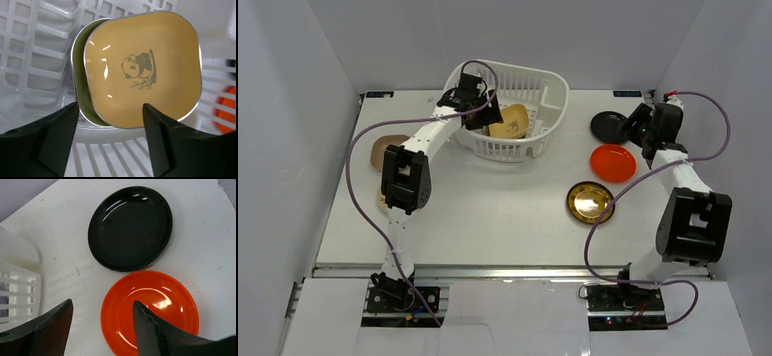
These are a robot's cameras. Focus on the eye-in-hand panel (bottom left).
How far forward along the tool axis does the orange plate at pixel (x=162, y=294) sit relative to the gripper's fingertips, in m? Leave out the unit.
0.078
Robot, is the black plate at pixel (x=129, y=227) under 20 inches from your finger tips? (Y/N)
Y
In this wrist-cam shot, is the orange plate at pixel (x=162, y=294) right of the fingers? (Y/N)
Y
